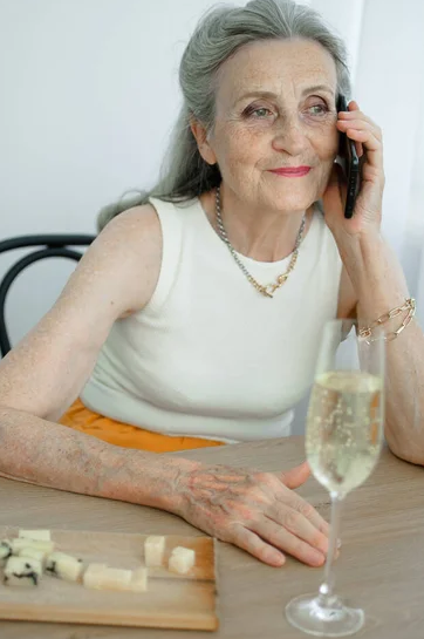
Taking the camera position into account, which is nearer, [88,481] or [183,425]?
[88,481]

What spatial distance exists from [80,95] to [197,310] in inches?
45.1

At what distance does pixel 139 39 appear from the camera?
9.20 feet

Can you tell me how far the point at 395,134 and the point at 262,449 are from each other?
48.4 inches

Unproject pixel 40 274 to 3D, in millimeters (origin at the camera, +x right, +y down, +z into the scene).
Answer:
(-508, -132, 2921)

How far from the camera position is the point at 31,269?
2888 millimetres

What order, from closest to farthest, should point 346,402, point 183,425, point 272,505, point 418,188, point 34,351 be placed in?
point 346,402, point 272,505, point 34,351, point 183,425, point 418,188

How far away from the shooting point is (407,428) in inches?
59.5

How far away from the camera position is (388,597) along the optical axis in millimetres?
1043

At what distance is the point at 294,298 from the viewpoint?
6.28 feet

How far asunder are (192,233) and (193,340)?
0.67 ft

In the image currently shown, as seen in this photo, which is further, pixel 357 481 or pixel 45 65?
pixel 45 65

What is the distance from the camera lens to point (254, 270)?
1904 millimetres

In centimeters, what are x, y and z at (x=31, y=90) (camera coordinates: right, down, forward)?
(-50, -63, 274)

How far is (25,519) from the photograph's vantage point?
1.18 metres

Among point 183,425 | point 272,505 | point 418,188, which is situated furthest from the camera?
point 418,188

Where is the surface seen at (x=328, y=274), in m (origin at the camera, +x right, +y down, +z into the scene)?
(0.23, -0.09, 1.94)

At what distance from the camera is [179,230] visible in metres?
1.89

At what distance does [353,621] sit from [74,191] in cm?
205

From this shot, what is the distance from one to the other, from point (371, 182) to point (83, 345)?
619 millimetres

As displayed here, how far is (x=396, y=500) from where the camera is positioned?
4.34 feet

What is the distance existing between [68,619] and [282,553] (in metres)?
0.29

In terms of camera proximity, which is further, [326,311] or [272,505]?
[326,311]
